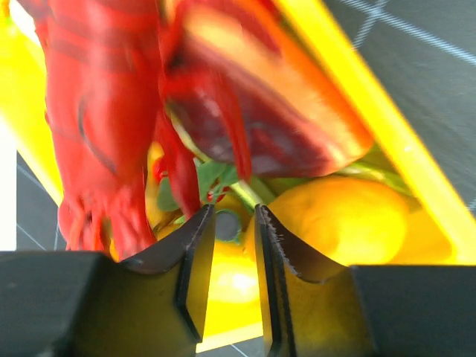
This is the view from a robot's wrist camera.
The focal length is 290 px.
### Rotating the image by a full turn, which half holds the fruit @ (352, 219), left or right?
Right.

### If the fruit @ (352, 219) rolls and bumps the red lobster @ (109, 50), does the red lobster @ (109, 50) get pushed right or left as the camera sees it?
Left.

